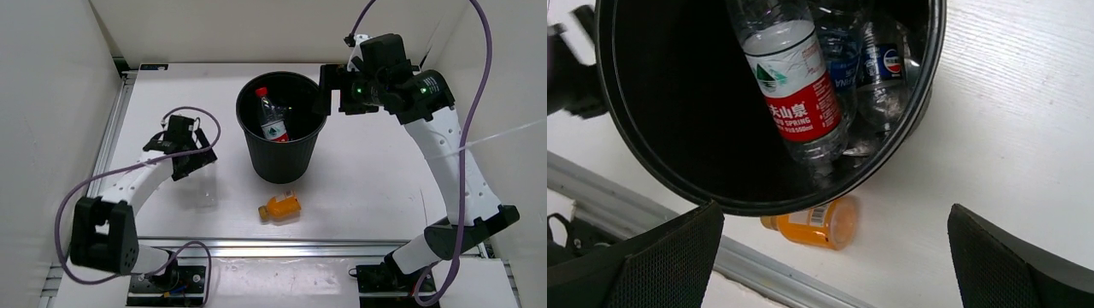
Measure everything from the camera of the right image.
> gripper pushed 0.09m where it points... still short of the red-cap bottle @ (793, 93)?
yes
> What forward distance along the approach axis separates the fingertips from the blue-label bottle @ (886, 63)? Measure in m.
The blue-label bottle @ (886, 63) is 0.277m ahead.
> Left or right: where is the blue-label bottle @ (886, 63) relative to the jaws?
Right, that's it.
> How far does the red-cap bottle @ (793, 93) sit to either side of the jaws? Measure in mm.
That's 42mm left.
